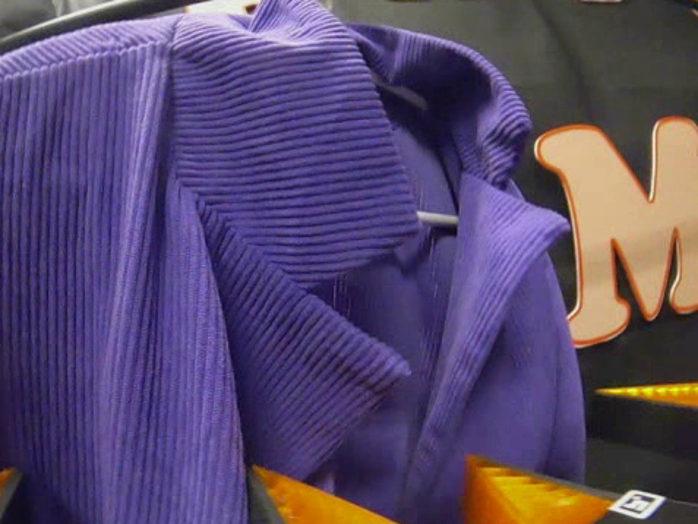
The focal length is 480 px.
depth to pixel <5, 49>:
21.8 cm
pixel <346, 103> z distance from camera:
14.9 cm
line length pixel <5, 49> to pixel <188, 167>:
21.8 cm
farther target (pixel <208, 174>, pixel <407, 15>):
pixel <407, 15>
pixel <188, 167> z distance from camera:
14.5 cm
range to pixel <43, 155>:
11.6 cm
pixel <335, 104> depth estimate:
14.9 cm
